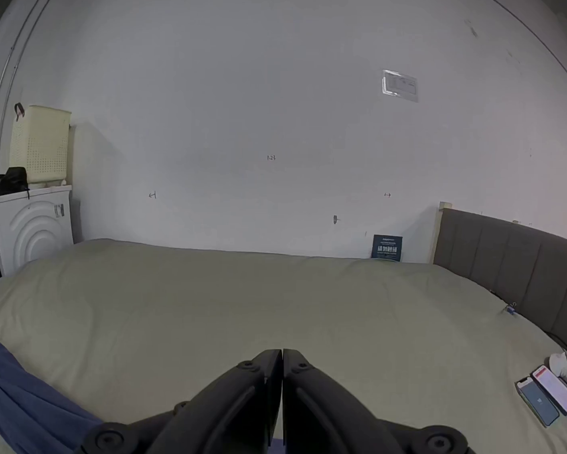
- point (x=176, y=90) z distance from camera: 100.2 cm
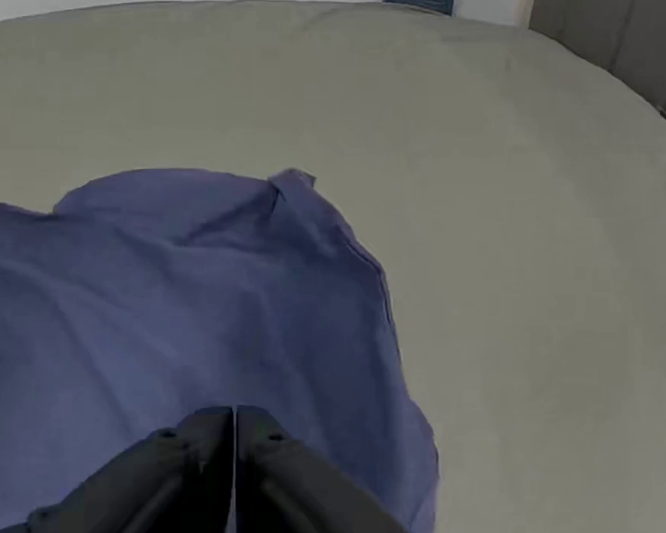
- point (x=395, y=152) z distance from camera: 40.0 cm
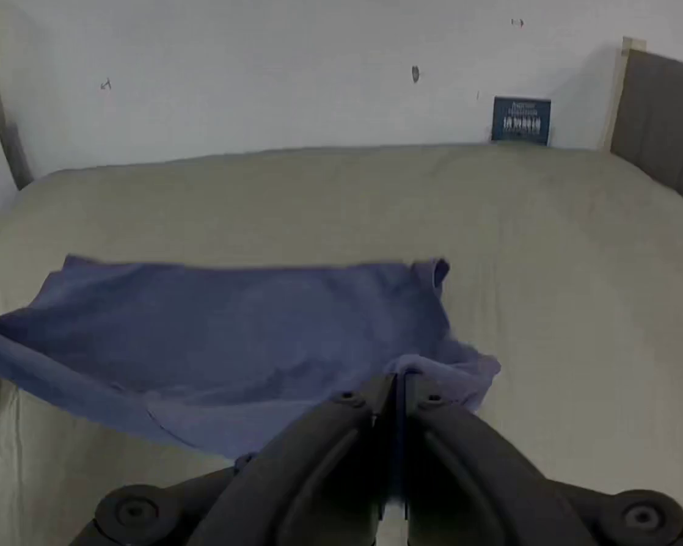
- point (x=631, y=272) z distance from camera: 36.9 cm
